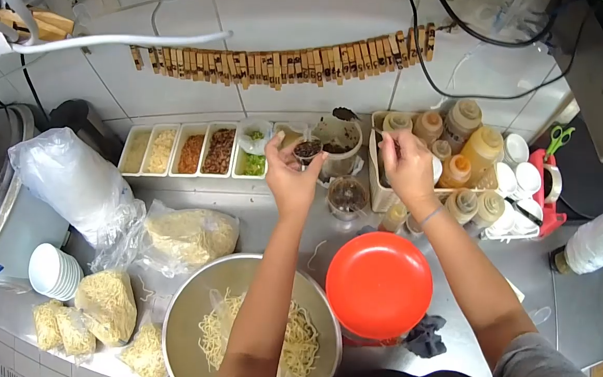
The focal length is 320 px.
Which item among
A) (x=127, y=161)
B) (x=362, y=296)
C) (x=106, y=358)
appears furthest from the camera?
(x=127, y=161)

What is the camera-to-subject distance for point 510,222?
0.581m

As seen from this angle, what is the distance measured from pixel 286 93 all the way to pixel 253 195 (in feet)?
0.770

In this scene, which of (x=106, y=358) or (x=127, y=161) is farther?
(x=127, y=161)

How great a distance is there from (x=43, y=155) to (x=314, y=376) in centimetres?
62.1

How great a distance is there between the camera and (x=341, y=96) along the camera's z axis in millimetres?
616

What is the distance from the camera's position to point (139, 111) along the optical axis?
700mm

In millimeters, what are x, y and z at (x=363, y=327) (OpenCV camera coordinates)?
(94, 212, 450)

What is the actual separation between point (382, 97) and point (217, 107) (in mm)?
367

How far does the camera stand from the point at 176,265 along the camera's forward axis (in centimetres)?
56.3

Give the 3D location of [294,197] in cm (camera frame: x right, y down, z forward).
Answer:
(-1.1, 1.3, 46.8)

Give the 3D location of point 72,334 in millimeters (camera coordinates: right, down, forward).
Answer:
(-517, 315, 520)

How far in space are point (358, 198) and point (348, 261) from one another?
0.206 m

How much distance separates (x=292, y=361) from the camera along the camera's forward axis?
20.76 inches

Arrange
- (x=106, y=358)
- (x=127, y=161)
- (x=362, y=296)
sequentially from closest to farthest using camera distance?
1. (x=362, y=296)
2. (x=106, y=358)
3. (x=127, y=161)

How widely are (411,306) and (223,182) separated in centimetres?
48.7

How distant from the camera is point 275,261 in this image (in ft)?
1.416

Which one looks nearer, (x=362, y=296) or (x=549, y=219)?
(x=362, y=296)

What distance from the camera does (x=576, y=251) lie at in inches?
19.15

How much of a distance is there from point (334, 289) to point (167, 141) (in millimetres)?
503

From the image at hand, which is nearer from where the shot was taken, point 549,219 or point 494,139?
point 494,139

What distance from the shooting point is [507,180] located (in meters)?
0.586

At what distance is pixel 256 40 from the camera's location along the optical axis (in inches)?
19.37
